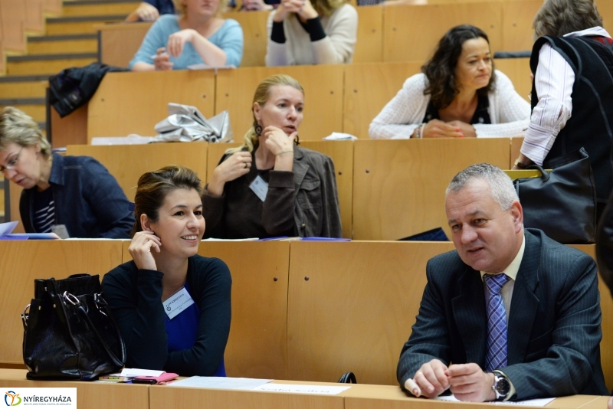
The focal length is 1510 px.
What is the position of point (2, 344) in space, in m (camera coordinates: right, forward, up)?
(-1.10, 5.47, -0.51)

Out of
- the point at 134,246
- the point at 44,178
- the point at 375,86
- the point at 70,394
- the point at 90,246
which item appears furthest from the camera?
the point at 375,86

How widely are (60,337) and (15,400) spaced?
0.19 m

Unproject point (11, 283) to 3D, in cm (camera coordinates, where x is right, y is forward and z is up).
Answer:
(-108, 554, -29)

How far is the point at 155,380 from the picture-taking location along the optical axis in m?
3.62

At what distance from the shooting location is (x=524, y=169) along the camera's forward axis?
4.84 metres

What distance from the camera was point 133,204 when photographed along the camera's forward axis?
5.15 m

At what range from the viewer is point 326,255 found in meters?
5.07

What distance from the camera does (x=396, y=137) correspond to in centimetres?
686

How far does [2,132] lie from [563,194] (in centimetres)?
277

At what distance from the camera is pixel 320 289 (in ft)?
16.7

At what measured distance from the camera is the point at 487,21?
8.78m

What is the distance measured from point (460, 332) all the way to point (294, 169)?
226cm

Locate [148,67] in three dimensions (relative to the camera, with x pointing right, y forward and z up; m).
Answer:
(-0.90, 8.55, 0.77)

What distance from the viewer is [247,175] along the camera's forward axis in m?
6.18

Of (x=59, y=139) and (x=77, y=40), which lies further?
(x=77, y=40)

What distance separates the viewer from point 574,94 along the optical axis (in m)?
4.88

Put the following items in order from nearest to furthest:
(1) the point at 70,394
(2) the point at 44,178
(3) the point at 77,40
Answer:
(1) the point at 70,394, (2) the point at 44,178, (3) the point at 77,40

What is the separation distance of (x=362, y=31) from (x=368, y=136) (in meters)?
1.71

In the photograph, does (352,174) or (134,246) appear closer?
(134,246)

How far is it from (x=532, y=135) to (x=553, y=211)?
526 millimetres

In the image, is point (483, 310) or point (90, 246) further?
point (90, 246)

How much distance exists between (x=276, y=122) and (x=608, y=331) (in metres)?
2.26
